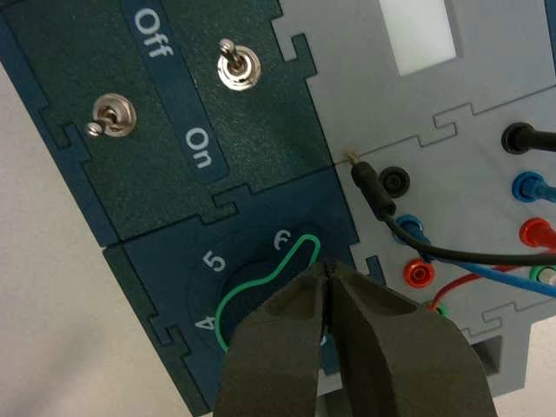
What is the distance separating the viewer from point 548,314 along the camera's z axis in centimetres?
17.3

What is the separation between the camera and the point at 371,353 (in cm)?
8.0

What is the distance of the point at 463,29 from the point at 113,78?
14.0cm

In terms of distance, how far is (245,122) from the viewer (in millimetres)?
152

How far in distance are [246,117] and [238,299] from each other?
7.5 cm

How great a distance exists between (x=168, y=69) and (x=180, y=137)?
27mm

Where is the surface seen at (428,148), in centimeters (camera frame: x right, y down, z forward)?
(6.4, -2.5, 15.3)

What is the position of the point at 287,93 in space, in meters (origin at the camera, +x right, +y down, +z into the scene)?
(0.004, -0.046, 0.149)

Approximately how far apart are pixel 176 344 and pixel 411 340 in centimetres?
13.4

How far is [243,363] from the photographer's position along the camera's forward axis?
7.1 centimetres

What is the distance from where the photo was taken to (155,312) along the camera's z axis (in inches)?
6.92

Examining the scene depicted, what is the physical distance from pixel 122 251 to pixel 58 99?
2.64 inches

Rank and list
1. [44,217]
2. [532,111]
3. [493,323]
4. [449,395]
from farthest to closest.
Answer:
[44,217] → [493,323] → [532,111] → [449,395]

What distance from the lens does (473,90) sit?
14.7 cm

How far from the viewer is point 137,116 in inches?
6.02

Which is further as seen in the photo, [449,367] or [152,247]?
[152,247]

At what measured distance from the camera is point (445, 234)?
0.533ft

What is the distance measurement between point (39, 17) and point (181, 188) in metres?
0.081

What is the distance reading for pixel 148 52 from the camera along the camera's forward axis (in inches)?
5.75

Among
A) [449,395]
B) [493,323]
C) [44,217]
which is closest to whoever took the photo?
[449,395]

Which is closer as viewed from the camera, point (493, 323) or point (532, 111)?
point (532, 111)

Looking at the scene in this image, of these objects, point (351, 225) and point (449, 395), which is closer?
point (449, 395)

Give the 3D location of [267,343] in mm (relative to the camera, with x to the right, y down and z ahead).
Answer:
(-2, 28, 76)
